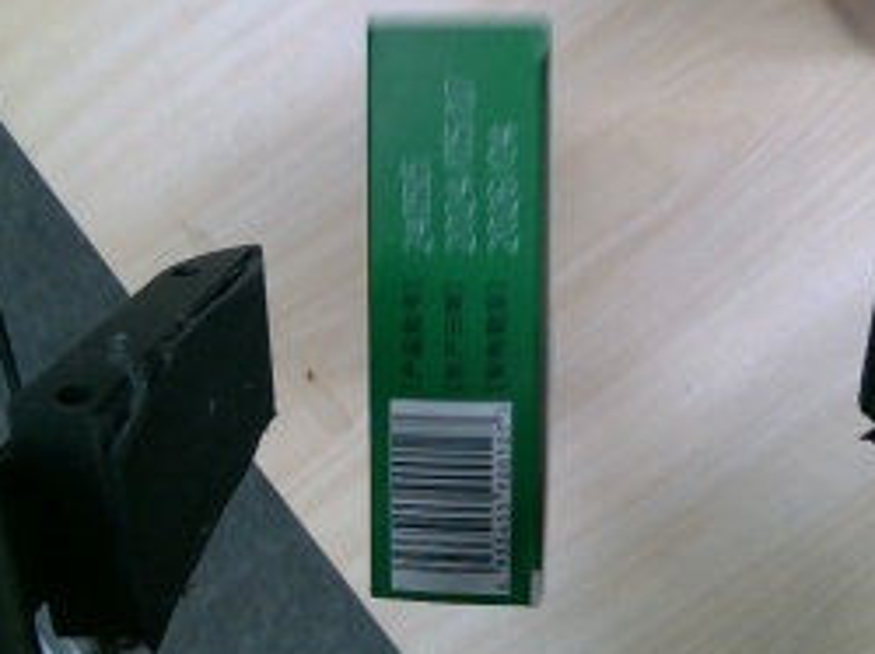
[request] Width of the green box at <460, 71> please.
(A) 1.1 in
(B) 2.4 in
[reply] (A)
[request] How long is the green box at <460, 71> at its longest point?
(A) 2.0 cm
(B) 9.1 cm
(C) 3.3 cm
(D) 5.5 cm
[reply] (B)
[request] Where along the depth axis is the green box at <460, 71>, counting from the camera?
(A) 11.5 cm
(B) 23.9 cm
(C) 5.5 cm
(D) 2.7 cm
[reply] (A)
